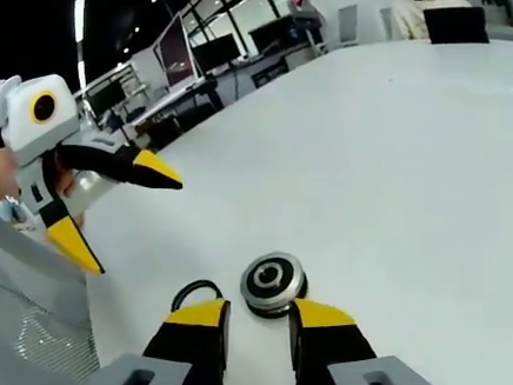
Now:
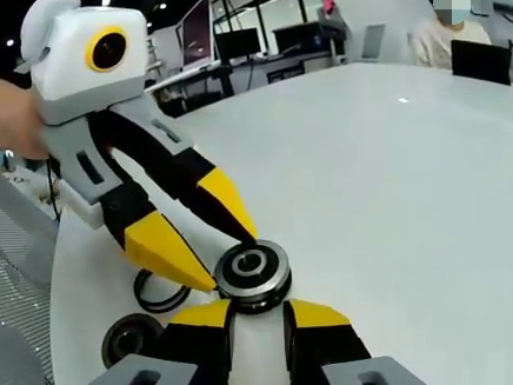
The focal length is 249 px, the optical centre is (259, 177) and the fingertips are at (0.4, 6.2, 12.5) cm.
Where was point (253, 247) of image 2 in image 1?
[270, 261]
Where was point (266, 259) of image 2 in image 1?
[282, 270]
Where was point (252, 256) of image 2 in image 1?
[270, 269]
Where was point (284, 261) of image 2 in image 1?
[298, 269]
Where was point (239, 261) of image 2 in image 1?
[259, 275]
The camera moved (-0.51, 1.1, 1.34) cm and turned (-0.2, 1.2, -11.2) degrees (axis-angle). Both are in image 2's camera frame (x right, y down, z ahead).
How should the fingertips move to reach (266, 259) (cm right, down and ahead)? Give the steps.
In image 1: (282, 270)
Lens distortion: too large to triangulate
Depth by eye ~ 13.2 cm
Right of the camera ~ 0.4 cm
Down from the camera ~ 4.5 cm
From the fingertips = (right, down, depth) - fingertips = (0.4, 4.5, 13.2) - (0.4, 6.2, 12.5) = (0.0, -1.7, 0.7) cm
Would the fingertips close on that exact spot? maybe
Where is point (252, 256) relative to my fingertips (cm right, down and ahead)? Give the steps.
In image 1: (270, 269)
Lens distortion: small
Without the rotation = (270, 269) rotated by (0.2, -1.2, 11.2) degrees = (247, 268)
Parallax in y = 268 - 256 = 12 px
Pixels from centre = 268 - 177 = 91 px
Depth = (focal length * move down - pixels from centre * move ahead) / parallax = (249 * 1.1 - 91 * 1.34) / 12 = (273.9 - 121.94) / 12 = 151.96 / 12 = 12.7 cm
Right of the camera = (x - centre x) * depth / focal length = (252 - 259) * 12.7 / 249 = -0.4 cm
Down from the camera = (y - centre y) * depth / focal length = (256 - 177) * 12.7 / 249 = 4.0 cm
From the fingertips = (right, down, depth) - fingertips = (-0.4, 4.0, 12.7) - (0.4, 6.2, 12.5) = (-0.8, -2.2, 0.2) cm
Would the fingertips close on that exact spot? no
